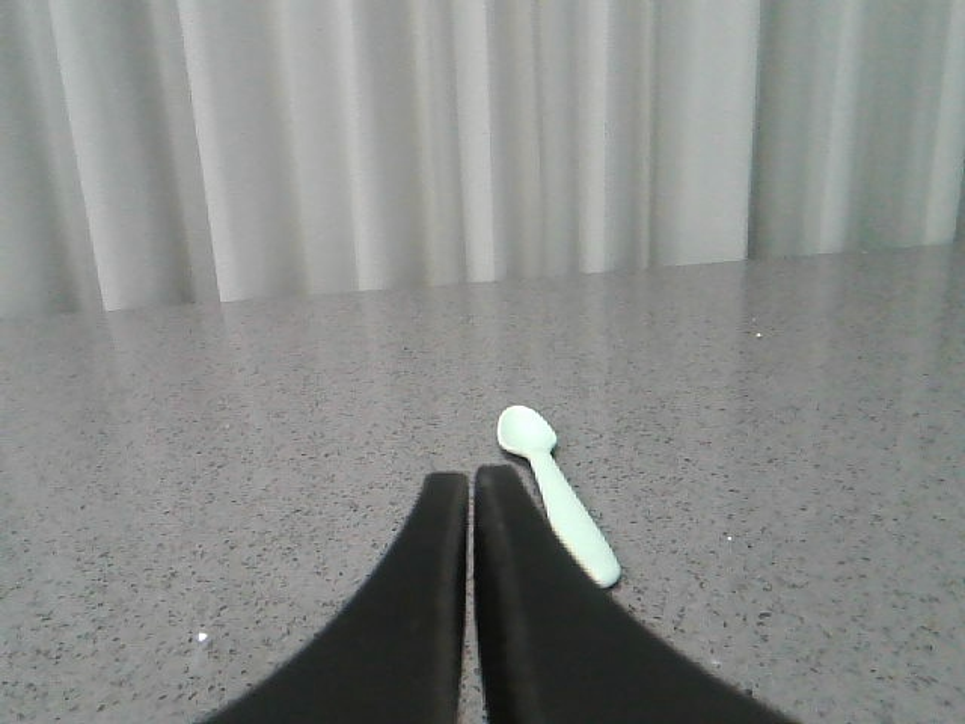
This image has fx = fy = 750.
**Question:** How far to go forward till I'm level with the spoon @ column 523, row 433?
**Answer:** Estimated 26.3 cm.

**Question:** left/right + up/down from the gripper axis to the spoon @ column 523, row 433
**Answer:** Move the gripper 3.7 cm to the right and 13.5 cm down.

